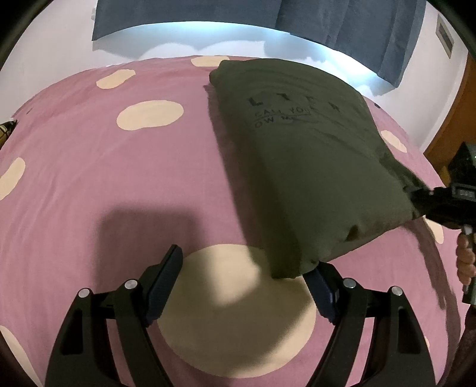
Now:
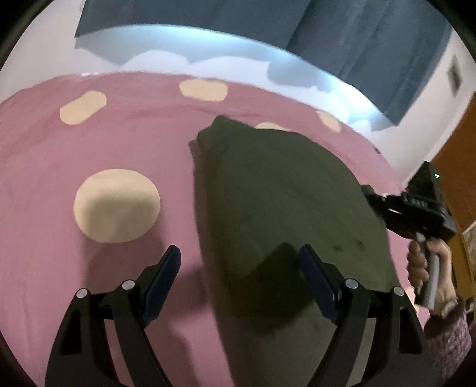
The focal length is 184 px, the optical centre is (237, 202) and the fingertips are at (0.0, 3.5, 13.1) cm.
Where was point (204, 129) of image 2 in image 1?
[213, 71]
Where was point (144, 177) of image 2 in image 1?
[172, 102]
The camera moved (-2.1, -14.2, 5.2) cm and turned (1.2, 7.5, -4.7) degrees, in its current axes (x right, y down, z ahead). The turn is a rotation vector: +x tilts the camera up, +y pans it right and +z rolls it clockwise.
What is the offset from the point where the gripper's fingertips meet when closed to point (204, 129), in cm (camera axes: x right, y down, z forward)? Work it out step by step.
In image 1: (213, 71)
Lens distortion: too large to triangulate
Estimated depth ≈ 23.8 cm
Right of the camera ≈ -4.7 cm
Down from the camera ≈ -10.1 cm
Offset = (right, down, depth) - fingertips = (-4.7, -10.1, 23.8) - (0.0, 3.5, 13.1) = (-4.7, -13.6, 10.7) cm
Would closing now pinch that exact spot? no
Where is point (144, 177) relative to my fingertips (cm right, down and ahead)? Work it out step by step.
In image 1: (172, 102)
Lens distortion: too large to triangulate
Estimated depth ≈ 17.9 cm
Right of the camera ≈ -10.0 cm
Down from the camera ≈ -2.7 cm
Offset = (right, down, depth) - fingertips = (-10.0, -2.7, 17.9) - (0.0, 3.5, 13.1) = (-10.0, -6.2, 4.8) cm
Would closing now pinch that exact spot? no
